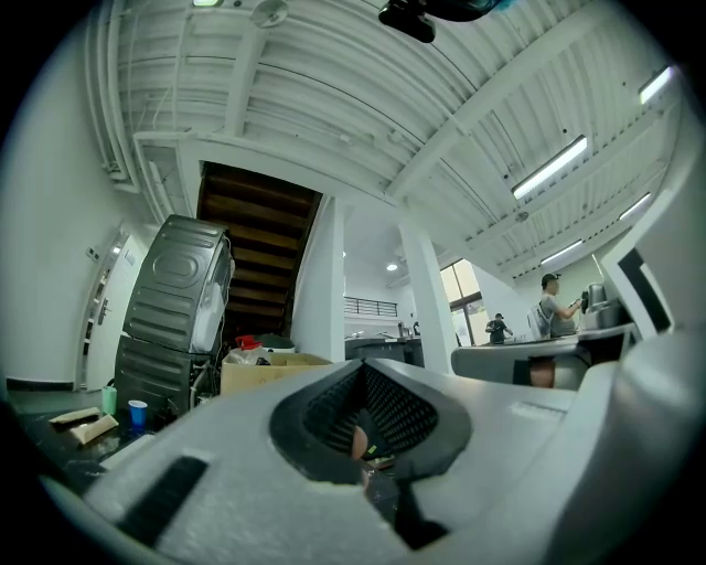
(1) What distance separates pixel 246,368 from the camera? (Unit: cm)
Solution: roughly 56.0 cm
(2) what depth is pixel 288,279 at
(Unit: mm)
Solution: roughly 2180 mm
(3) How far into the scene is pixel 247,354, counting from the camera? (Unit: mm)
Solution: roughly 763 mm
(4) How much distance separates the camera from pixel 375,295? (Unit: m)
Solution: roughly 8.054 m
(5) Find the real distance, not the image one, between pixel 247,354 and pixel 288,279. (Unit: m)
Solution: roughly 1.517 m
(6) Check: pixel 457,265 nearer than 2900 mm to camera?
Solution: no
